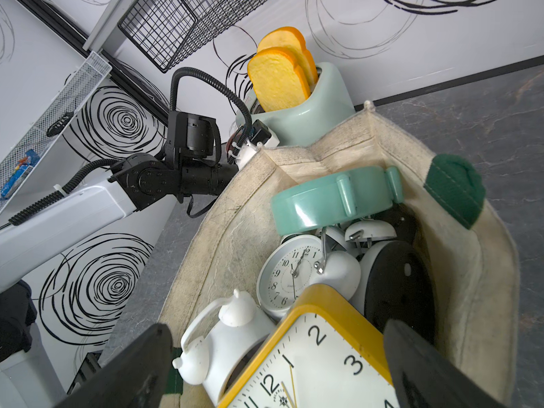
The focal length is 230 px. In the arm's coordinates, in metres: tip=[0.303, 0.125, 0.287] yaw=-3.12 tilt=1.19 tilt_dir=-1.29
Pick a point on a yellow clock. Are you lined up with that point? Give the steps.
Yellow clock: pixel (319, 364)
Where the gripper would land if it went straight down: (340, 353)
Offset right in the image ≈ -0.016 m
Offset up in the image ≈ -0.006 m
Image right, in the arm's axes = (cos(yaw), sin(yaw)) = (cos(-3.12), sin(-3.12)) = (-1.000, -0.022)
Image up, in the arm's axes = (-sin(yaw), cos(yaw)) = (0.022, -1.000)
Move = offset right · image right + offset up · image up = -0.016 · (-1.000, -0.022) + (-0.006) · (0.022, -1.000) = (0.016, 0.006) m
Target = tip + move = (0.303, 0.125) + (0.016, 0.006) = (0.319, 0.131) m
Distance to move = √(0.016² + 0.006²) = 0.017 m
Lined up (within 0.02 m)? 0.017 < 0.02, so yes
